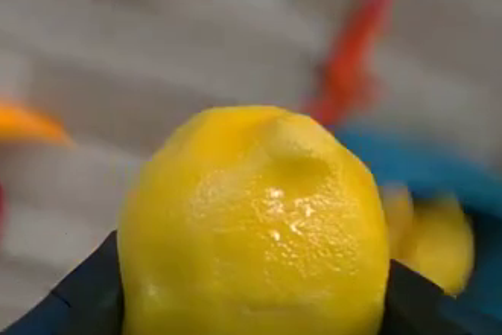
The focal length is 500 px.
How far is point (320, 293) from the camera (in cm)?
7.2
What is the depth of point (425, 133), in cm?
28.1
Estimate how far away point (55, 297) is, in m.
0.074
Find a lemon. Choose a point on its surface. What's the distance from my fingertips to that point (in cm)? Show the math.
Where the fingertips would meet: pixel (245, 253), depth ≈ 10.9 cm
Lemon: pixel (254, 233), depth ≈ 7.1 cm
Ahead = object depth - fingertip depth = 7.1 - 10.9 = -3.8 cm
Right of the fingertips ≈ -0.2 cm
Down from the fingertips ≈ -0.9 cm
Distance = √(ahead² + right² + down²) = √((-3.8)² + (-0.2)² + (-0.9)²) = 3.9 cm
